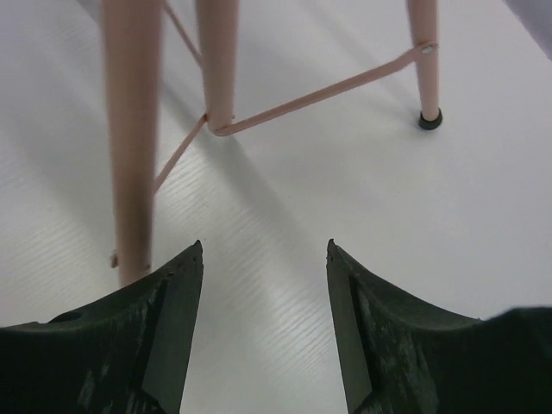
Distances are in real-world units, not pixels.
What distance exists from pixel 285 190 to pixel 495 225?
0.666ft

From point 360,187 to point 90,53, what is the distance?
0.859 feet

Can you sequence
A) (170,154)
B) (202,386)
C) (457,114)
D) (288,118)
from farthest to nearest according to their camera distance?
1. (457,114)
2. (288,118)
3. (170,154)
4. (202,386)

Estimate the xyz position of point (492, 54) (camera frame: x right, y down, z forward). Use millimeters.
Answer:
(225, -161, 350)

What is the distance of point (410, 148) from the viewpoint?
0.317m

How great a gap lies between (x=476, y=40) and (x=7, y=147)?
1.471 ft

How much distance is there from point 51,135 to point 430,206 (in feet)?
1.086

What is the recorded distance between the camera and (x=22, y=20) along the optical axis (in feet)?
0.927

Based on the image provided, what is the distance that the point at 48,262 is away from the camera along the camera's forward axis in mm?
255

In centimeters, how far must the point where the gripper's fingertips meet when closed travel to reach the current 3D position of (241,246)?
13.2

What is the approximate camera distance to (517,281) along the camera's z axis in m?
0.311

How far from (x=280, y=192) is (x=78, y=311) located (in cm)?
21.9

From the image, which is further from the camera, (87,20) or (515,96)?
(515,96)

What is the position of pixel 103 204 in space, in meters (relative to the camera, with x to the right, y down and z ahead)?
(-0.139, -0.003, 0.268)

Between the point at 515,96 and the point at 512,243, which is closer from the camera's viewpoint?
the point at 512,243

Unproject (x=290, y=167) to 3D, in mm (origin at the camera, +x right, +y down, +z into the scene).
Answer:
(10, -36, 296)

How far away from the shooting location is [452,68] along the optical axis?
1.114ft

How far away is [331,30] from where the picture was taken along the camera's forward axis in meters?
0.326

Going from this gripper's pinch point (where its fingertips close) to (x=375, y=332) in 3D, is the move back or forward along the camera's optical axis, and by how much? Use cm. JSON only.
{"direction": "back", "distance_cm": 7.4}

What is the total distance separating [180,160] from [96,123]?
75 mm

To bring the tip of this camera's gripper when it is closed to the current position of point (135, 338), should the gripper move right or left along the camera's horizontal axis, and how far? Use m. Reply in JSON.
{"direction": "left", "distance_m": 0.027}

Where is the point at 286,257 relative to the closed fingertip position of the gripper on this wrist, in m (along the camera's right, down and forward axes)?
(0.013, 0.021, 0.134)

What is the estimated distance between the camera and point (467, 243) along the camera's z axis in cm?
31.0

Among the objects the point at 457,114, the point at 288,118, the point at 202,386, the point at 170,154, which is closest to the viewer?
the point at 202,386

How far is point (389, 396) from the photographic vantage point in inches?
2.75

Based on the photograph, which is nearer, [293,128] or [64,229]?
[64,229]

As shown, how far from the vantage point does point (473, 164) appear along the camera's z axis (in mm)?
325
